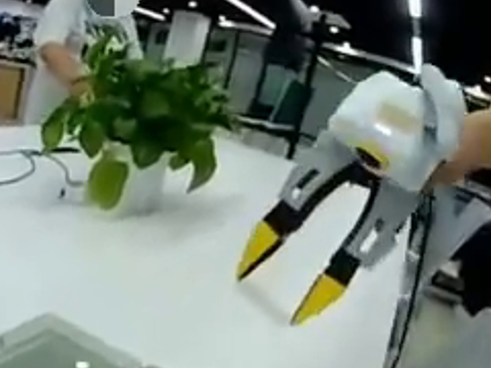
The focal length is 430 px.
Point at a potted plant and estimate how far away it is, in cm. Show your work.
Pixel: (146, 117)
Edge pixels: (106, 210), (160, 62)
Apparent size = √((160 - 106)² + (210 - 62)²) = 158 px
Actual size ≈ 27.2 cm
Depth = focal length · actual size / apparent size = 430 · 27.2 / 158 = 74.0 cm
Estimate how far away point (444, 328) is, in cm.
229.8
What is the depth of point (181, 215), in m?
0.843
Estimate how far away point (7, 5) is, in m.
4.873
